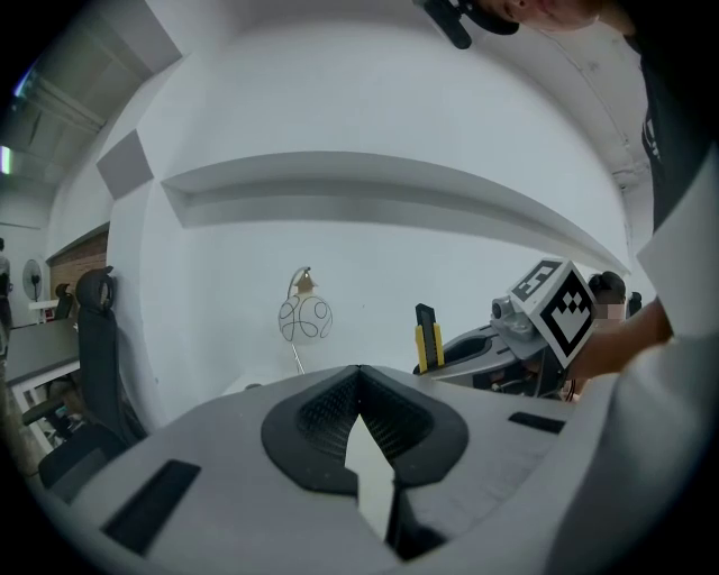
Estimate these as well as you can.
how far away is the knife at x=424, y=337 from the camera in this shot
Use metres.
0.166
how far pixel x=292, y=363 from the knife at x=424, y=337
Use metres.
0.556
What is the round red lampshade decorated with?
The lampshade is white rather than red, and it has dark curvy lines on it.
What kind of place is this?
An indoor office-like room
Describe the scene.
A fisheye view shows a white-walled room with a gripper's dark jaws in the foreground. Another handheld gripper with black-and-white marker panels is on the right, next to a yellow and black utility knife, and a lamp with a patterned shade stands near the wall. People are partly visible, and there are black office chairs, a desk and a fan on the left.
